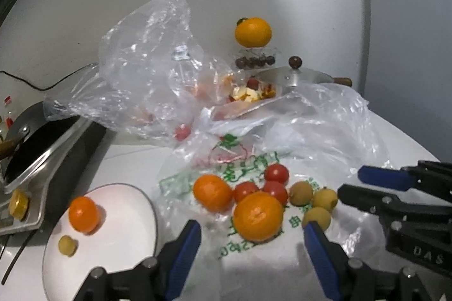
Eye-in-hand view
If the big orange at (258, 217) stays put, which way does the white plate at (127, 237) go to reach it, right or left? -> Right.
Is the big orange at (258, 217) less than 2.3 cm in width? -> No.
